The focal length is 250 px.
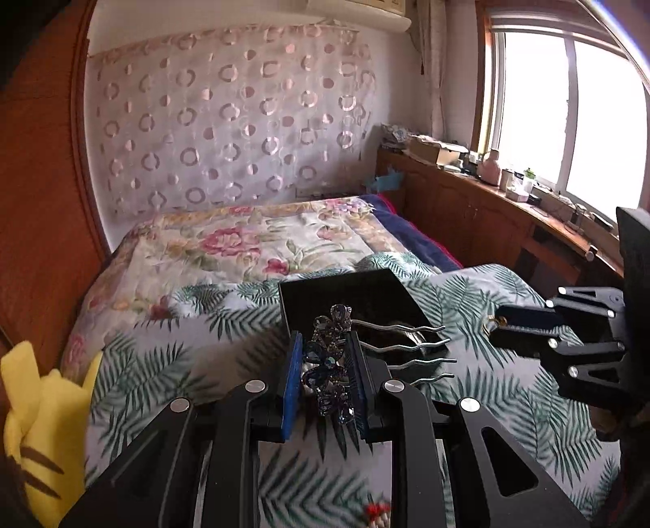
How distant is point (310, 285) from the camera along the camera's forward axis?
0.857 feet

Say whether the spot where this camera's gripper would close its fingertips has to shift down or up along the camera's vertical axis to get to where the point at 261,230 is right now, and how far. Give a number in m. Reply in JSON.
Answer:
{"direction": "up", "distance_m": 0.243}

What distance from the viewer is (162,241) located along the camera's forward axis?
94.7 cm

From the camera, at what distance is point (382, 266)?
0.827 metres

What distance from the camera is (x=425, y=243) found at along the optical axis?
3.424ft

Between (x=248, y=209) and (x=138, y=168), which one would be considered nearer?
(x=248, y=209)

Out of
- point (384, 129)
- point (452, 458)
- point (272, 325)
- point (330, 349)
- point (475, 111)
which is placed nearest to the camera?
point (452, 458)

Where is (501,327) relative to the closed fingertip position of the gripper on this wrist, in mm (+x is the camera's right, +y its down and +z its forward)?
(122, 1, 7)

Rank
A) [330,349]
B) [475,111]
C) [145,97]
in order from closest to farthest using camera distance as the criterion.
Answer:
[330,349], [145,97], [475,111]

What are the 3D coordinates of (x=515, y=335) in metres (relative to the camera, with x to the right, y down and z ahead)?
(0.129, 0.040, 0.129)

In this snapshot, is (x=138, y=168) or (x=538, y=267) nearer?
(x=538, y=267)

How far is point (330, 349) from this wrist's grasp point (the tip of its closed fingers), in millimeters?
7

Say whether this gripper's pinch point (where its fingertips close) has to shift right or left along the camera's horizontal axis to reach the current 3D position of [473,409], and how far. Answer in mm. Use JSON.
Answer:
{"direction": "right", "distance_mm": 48}

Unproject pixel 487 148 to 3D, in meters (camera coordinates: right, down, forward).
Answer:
(1.282, -1.007, 1.468)

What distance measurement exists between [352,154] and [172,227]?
157.1cm

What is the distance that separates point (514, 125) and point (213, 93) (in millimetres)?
2244

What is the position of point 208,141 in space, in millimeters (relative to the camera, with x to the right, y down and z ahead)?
(-868, -1004, 1526)

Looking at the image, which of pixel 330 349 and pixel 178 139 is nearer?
pixel 330 349

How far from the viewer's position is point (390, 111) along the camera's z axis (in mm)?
1844

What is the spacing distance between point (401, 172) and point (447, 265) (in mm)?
1216

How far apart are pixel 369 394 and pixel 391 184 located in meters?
1.922

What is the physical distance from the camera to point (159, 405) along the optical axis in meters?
0.180

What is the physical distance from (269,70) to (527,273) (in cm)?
225.9

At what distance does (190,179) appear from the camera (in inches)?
64.35

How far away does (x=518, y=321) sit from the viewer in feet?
0.487

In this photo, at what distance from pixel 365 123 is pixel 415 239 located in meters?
1.369

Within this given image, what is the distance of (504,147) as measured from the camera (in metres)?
1.379
